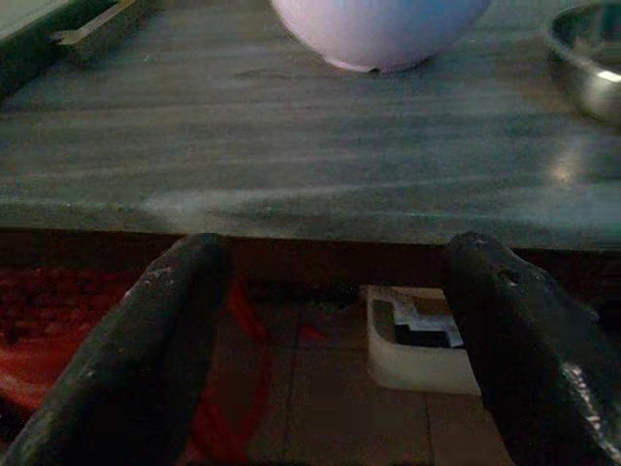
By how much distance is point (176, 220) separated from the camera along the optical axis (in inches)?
6.39

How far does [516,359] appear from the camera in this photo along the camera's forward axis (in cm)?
6.6

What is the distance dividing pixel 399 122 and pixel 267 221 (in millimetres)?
91

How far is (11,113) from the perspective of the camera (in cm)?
20.7

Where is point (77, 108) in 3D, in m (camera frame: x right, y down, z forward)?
(-0.130, -0.067, 0.211)

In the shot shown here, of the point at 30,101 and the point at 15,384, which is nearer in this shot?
the point at 30,101

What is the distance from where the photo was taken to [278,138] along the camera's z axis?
7.56 inches

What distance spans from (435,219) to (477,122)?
79 millimetres

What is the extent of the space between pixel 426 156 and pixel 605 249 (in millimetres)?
81

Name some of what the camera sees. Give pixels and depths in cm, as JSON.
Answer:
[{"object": "lavender bowl", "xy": [378, 30], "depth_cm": 20.6}]

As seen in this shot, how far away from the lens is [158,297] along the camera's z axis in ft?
0.222

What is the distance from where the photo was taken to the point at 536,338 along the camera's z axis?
0.062 meters

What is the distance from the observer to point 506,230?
0.157m

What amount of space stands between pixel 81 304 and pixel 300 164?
0.365 meters

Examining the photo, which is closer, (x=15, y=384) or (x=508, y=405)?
(x=508, y=405)

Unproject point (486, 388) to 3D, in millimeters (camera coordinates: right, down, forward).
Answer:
(34, 32, 78)

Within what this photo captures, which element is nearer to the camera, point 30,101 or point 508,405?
point 508,405

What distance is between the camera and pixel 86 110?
20.9 centimetres
